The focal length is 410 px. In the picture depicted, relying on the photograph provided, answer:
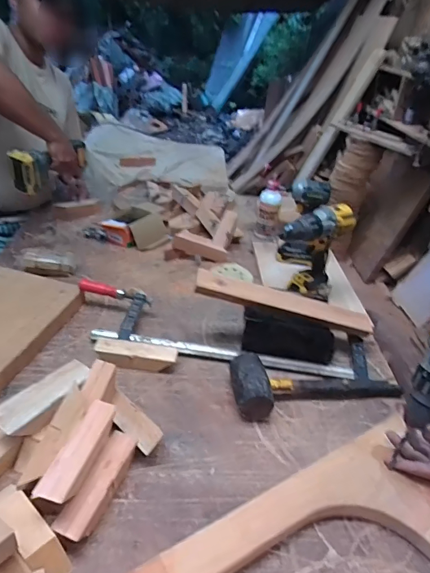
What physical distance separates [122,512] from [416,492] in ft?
1.42

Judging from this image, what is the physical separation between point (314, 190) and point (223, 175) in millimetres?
834

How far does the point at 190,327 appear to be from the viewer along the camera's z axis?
37.19 inches

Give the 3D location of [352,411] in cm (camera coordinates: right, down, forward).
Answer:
(26.3, 24.0, 78.7)

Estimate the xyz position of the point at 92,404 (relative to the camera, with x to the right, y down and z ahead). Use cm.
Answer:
(-19.3, 18.6, 64.4)

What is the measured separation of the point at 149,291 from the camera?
1.04 meters

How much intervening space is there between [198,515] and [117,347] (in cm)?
35.5

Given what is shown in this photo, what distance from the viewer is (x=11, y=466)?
0.62 metres

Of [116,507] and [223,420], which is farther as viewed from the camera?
[223,420]

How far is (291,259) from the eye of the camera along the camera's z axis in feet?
3.83

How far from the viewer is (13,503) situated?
55.3 centimetres

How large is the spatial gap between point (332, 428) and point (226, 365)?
23.1 centimetres

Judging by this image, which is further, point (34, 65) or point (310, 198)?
point (34, 65)

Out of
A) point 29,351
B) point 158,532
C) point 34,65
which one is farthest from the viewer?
point 34,65

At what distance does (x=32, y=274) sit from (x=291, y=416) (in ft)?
2.22

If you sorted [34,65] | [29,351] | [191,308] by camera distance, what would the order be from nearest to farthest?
[29,351] < [191,308] < [34,65]

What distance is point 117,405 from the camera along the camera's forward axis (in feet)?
2.27

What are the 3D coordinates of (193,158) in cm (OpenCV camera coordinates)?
(-10.3, -62.5, 200.7)

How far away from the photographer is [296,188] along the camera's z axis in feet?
3.60

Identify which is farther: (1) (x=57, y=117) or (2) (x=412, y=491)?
(1) (x=57, y=117)

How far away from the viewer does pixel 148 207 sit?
4.315 feet

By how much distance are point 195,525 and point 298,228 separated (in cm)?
59.6

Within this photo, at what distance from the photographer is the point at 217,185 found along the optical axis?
1.74 m
